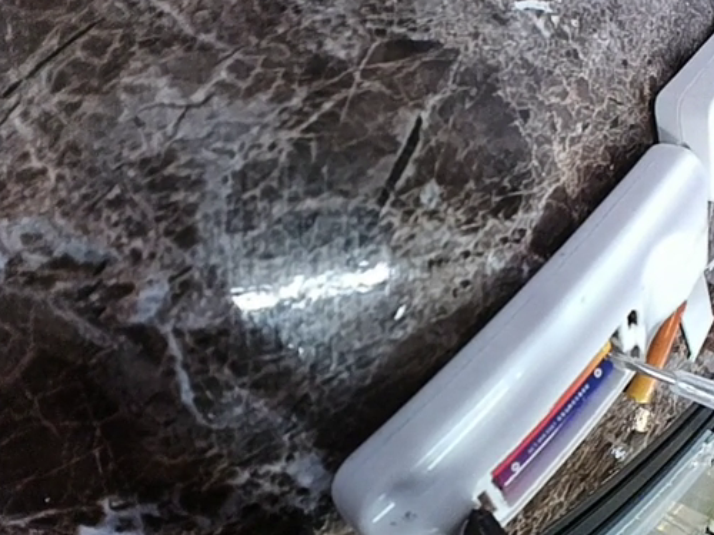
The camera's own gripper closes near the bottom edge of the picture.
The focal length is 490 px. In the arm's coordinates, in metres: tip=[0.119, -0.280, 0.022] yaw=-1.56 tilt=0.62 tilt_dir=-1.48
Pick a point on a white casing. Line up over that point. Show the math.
White casing: at (407, 490)
Where the gripper would land: (392, 533)
Error right in the image ≈ 0.002 m
Error up in the image ≈ 0.015 m
Image right, in the arm's axes = (cos(yaw), sin(yaw)) = (cos(-1.56), sin(-1.56)) = (0.011, -1.000)
Image up, in the arm's axes = (-sin(yaw), cos(yaw)) = (1.000, 0.011)
Move = error right × image right + error up × image up = 0.002 × (0.011, -1.000) + 0.015 × (1.000, 0.011) = (0.015, -0.002) m
New position = tip + move = (0.119, -0.280) + (0.015, -0.002) = (0.134, -0.282) m
Distance to move = √(0.015² + (-0.002)²) = 0.015 m
Lined up to begin with (within 0.02 m)? 0.015 < 0.02, so yes
